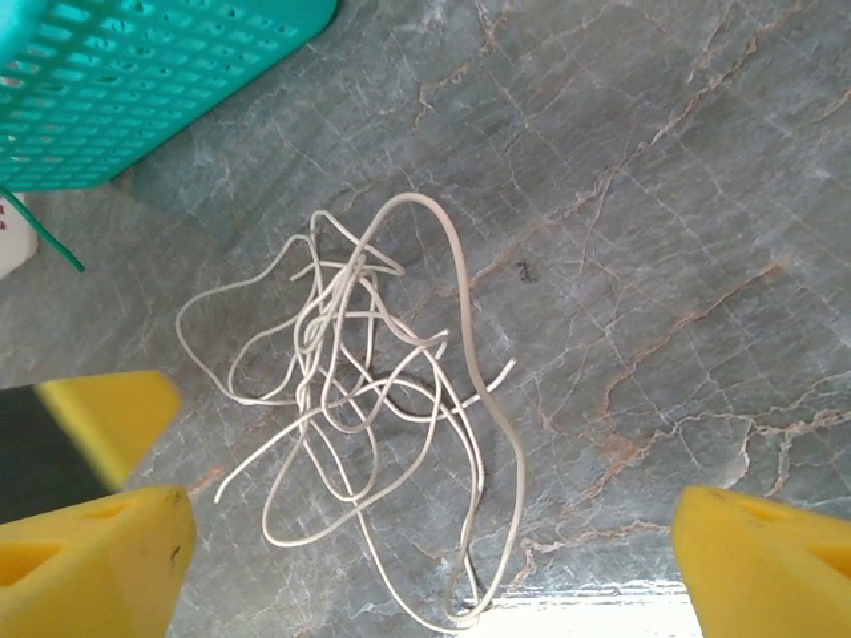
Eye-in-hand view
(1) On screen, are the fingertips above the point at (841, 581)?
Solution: Yes.
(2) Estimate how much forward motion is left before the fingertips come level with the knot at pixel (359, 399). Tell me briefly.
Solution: Approximately 10.1 centimetres.
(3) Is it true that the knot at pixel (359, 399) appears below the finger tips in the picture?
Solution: No.
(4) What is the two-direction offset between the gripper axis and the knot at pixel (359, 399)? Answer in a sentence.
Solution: Move 2.8 centimetres to the left and 4.7 centimetres down.
